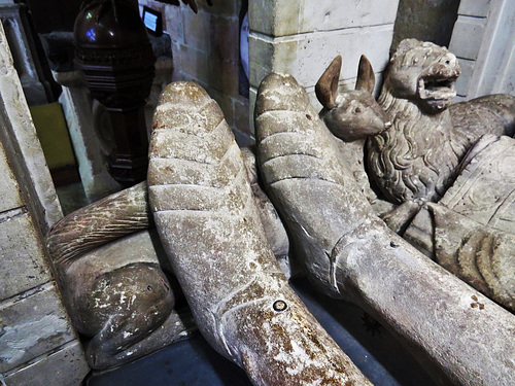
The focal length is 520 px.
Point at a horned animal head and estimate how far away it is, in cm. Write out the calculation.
Pixel: (350, 103)
Endpoints: (331, 62), (366, 136)
Span in pixels = √((366 − 331)² + (136 − 62)²) = 82 px
True span ≈ 14.0 cm
Distance from the camera = focal length × true span ÷ span in pixels = 520 × 14.0 ÷ 82 = 88.8 cm
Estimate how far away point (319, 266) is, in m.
0.833
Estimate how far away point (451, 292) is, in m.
0.725
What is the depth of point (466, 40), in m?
1.205
